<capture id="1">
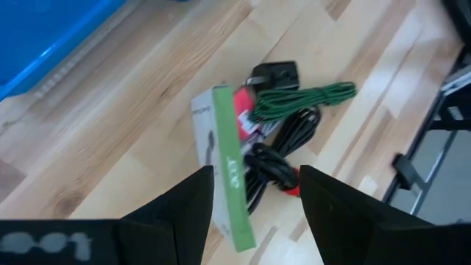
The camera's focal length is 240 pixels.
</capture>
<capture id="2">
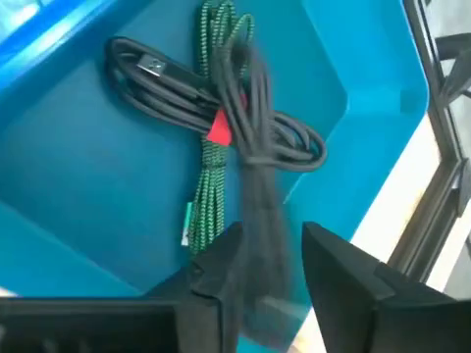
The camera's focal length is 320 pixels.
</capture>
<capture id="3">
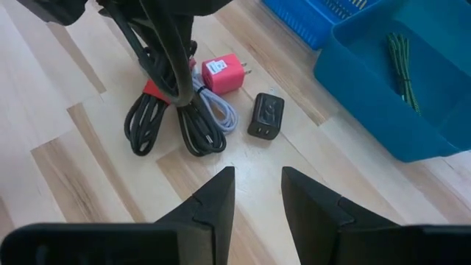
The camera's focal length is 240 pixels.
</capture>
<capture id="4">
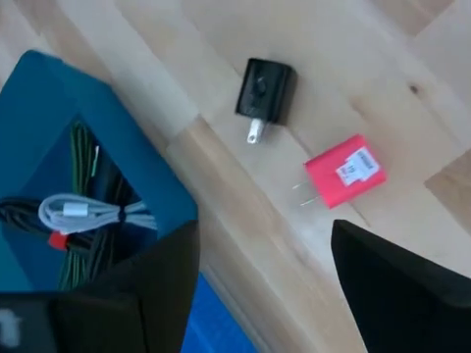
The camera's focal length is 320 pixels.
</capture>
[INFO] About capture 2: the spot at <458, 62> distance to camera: 361 mm
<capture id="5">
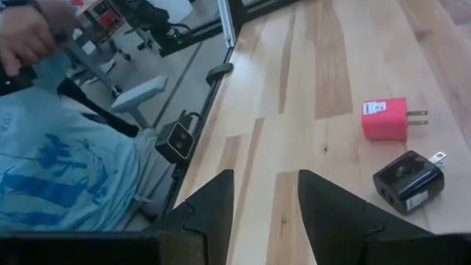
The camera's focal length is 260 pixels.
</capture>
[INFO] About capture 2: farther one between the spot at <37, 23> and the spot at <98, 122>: the spot at <98, 122>
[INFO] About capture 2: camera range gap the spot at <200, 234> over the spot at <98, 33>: 46 mm
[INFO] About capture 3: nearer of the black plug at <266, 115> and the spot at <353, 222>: the spot at <353, 222>
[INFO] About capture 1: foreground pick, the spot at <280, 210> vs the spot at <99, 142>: the spot at <99, 142>
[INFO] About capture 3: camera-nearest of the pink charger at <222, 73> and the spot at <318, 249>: the spot at <318, 249>
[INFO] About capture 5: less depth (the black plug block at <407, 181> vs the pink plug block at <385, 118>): the black plug block
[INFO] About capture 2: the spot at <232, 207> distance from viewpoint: 217 mm
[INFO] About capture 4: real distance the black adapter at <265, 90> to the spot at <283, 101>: 14 mm
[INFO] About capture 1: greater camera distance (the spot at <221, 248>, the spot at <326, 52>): the spot at <326, 52>
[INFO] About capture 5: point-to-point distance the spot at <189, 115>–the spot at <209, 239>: 385 mm
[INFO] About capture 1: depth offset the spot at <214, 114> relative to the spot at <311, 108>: -111 mm
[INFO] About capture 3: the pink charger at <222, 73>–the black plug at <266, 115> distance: 65 mm
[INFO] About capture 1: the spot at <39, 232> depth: 35 mm
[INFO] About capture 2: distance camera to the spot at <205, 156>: 201 mm
